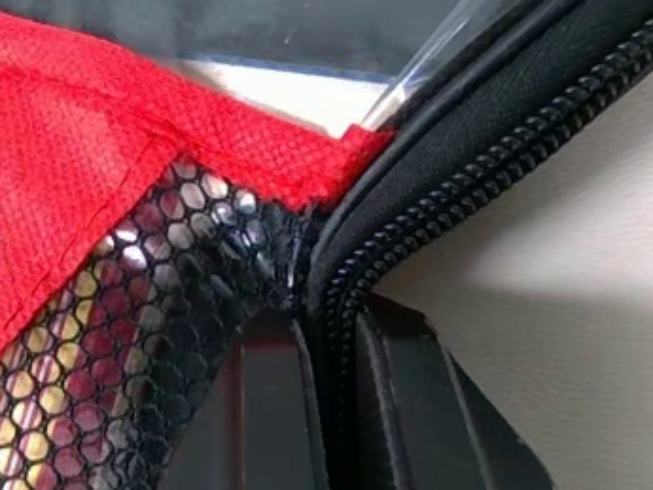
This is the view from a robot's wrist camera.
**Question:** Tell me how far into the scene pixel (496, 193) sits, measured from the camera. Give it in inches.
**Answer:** 3.2 inches

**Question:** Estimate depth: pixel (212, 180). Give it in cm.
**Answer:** 9.8 centimeters

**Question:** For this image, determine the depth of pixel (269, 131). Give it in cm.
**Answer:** 9.5 centimeters

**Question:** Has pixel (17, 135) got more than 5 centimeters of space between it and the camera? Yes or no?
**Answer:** yes

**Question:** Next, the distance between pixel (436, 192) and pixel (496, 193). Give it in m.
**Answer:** 0.006 meters

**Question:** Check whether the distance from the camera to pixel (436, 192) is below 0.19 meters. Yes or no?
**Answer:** yes

